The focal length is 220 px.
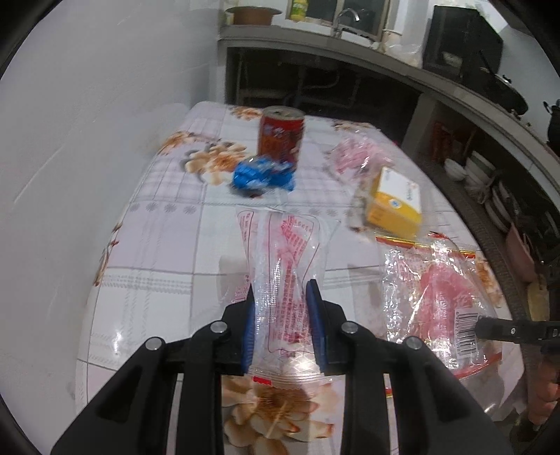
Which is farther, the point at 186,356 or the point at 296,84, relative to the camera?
the point at 296,84

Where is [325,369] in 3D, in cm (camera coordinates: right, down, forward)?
(1.7, 4.9, 6.6)

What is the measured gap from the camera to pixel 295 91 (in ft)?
3.839

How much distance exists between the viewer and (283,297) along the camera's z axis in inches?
4.80

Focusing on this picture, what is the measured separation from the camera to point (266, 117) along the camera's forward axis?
260 millimetres

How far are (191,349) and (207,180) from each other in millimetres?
263

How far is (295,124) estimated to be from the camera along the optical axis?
264 millimetres

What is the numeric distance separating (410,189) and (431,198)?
0.396 ft

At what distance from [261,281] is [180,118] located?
21.75 inches

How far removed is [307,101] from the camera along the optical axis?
1209 millimetres

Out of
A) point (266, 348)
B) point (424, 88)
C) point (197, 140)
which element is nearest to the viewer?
point (266, 348)

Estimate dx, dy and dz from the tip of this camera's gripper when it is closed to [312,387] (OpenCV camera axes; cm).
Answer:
(2.6, 8.7, 0.9)

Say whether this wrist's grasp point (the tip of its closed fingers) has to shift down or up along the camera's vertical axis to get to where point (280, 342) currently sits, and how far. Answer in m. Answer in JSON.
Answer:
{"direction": "down", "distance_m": 0.026}

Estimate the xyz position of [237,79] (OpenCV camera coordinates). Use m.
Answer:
(-0.281, -1.033, 1.156)

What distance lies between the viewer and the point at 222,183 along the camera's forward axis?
29.0cm

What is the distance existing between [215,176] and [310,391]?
0.951 ft

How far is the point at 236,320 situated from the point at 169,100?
49.8cm

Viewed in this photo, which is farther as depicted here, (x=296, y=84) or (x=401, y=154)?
(x=296, y=84)

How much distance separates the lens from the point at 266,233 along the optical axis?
0.461ft

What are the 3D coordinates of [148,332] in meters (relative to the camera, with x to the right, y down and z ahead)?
(-0.111, 0.084, 0.145)

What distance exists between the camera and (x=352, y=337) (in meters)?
0.070

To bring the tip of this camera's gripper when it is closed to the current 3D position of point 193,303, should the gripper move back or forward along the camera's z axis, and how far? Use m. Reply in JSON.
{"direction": "forward", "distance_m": 0.042}

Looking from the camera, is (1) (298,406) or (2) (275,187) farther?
(2) (275,187)

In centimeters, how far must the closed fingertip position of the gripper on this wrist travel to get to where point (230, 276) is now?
8.2

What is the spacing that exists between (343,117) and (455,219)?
1223 mm

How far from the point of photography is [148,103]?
27.9 cm

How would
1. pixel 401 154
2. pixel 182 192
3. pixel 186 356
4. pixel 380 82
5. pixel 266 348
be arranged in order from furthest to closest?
pixel 380 82
pixel 401 154
pixel 182 192
pixel 266 348
pixel 186 356
